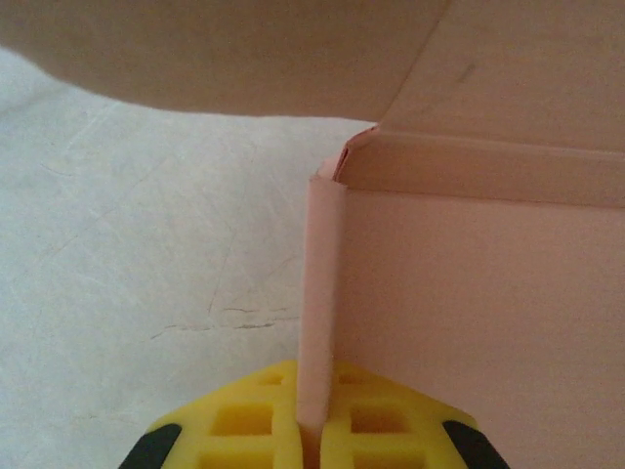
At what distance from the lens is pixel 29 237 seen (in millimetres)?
97

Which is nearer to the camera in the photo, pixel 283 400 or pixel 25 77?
pixel 283 400

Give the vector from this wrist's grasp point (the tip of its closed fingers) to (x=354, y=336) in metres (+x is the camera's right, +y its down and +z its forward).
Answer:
(0.012, -0.008, 0.009)

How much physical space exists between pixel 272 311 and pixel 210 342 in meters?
0.019

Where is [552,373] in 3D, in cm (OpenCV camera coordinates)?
(6.9, 3.9, 10.6)

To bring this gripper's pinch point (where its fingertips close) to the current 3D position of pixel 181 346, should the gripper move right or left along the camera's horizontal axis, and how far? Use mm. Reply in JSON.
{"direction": "left", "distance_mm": 34}

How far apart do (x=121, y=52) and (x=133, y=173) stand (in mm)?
29

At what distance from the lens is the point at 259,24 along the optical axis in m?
0.090

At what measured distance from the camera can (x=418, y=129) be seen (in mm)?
97

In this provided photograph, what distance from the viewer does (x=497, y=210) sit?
0.101m

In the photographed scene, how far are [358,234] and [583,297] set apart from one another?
0.216 ft

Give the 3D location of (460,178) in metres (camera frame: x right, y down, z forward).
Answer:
(0.039, -0.015, 0.098)

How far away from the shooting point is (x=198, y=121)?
9.7 centimetres

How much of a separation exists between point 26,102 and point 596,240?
153 millimetres

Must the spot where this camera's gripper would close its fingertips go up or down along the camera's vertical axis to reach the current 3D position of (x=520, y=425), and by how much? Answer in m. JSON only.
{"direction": "down", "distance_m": 0.019}

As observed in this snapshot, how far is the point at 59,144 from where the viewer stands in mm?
95

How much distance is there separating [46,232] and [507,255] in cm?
12.1

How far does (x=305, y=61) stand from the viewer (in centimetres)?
9.3

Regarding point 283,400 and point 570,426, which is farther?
point 570,426

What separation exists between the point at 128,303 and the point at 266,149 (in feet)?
0.176

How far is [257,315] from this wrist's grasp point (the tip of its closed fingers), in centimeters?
2.2

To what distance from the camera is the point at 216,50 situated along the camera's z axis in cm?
9.1

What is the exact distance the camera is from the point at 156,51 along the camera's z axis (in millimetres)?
90

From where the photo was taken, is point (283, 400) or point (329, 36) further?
point (329, 36)

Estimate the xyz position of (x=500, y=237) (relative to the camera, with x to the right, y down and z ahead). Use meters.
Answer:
(0.052, 0.001, 0.102)
